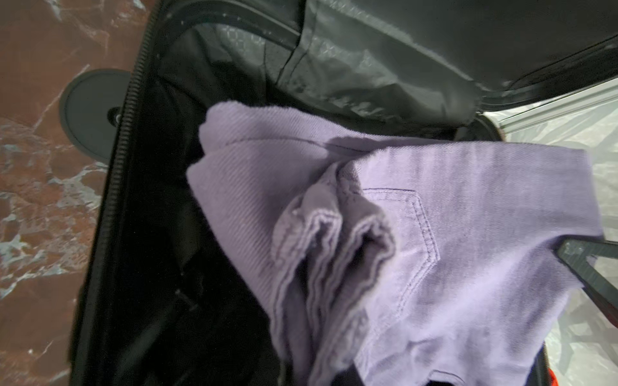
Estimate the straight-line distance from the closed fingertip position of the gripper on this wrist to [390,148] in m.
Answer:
0.100

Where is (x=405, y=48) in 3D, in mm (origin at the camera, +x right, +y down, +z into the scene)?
(82, -112, 181)

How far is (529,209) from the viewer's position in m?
0.166

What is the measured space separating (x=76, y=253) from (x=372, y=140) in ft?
0.690

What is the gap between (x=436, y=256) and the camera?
15.9 cm

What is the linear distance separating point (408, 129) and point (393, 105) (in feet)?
0.183

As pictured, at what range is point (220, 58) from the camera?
142 mm

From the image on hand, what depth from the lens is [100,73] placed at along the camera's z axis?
0.134 m

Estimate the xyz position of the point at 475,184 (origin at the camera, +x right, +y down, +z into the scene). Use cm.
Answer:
(12.7, -0.5, 16.4)

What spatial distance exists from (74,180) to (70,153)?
0.061 feet

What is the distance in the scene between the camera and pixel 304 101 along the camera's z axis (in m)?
0.201

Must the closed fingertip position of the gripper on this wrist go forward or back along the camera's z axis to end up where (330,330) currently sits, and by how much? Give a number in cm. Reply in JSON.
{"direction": "back", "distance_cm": 2.9}

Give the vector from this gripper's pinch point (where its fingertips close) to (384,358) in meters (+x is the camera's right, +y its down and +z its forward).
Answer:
(0.061, 0.073, 0.078)

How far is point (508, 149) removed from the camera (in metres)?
0.174

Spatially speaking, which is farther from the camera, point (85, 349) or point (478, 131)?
point (478, 131)

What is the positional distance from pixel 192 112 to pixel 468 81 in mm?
269

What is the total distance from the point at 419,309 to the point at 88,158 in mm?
274

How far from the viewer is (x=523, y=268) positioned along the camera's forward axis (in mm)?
176

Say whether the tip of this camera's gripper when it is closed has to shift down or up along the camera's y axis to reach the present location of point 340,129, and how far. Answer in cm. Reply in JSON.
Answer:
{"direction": "up", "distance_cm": 8.2}

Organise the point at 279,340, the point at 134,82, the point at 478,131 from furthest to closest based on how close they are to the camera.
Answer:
the point at 478,131, the point at 134,82, the point at 279,340

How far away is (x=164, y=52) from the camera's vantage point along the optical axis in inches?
4.29

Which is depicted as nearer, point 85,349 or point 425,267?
point 85,349

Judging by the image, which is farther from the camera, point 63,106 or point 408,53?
point 408,53

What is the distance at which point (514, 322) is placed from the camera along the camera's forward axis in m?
0.194

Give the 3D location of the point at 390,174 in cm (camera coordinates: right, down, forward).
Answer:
(5.1, -1.0, 13.4)

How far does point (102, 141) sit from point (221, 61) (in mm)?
87

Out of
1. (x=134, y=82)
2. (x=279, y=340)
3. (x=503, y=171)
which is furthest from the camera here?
(x=503, y=171)
